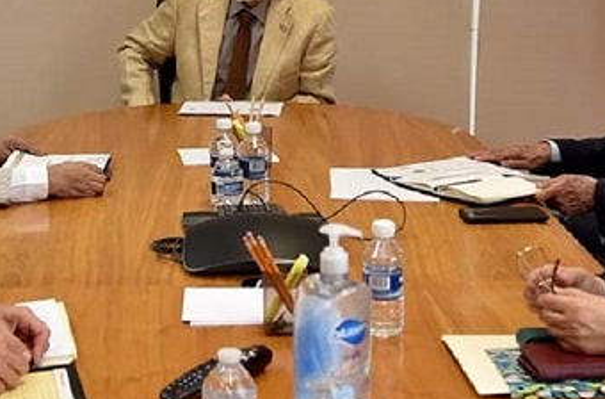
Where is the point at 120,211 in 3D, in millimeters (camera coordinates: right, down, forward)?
(-370, 23, 2506)

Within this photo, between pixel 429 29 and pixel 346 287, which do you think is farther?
pixel 429 29

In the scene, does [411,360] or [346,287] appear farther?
[411,360]

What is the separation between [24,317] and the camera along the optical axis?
5.54 feet

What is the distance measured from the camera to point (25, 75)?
4.56 m

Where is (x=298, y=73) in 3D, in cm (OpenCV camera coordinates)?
(-1, -41, 398)

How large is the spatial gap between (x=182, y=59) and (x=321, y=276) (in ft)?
8.90

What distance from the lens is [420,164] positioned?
290 cm

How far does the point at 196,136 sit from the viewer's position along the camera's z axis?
3.26 meters

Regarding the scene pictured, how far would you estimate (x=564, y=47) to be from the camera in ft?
15.2

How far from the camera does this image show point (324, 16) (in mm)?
3977

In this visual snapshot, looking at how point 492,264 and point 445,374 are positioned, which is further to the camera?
point 492,264

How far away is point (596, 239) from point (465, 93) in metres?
1.66

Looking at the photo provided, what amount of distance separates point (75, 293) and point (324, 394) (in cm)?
71

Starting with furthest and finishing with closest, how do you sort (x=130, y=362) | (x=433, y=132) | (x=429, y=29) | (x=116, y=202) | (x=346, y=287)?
1. (x=429, y=29)
2. (x=433, y=132)
3. (x=116, y=202)
4. (x=130, y=362)
5. (x=346, y=287)

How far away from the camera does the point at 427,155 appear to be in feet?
10.0

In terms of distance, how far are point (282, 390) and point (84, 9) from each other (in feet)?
10.4

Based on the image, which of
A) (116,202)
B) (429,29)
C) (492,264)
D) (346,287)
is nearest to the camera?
(346,287)

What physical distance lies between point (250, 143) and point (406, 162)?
1.36ft

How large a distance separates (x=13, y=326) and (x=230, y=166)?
883 millimetres

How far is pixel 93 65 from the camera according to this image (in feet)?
15.0

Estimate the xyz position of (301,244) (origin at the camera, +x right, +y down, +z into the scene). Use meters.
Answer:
(0.00, 0.08, 2.09)

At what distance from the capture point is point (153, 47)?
4.06m
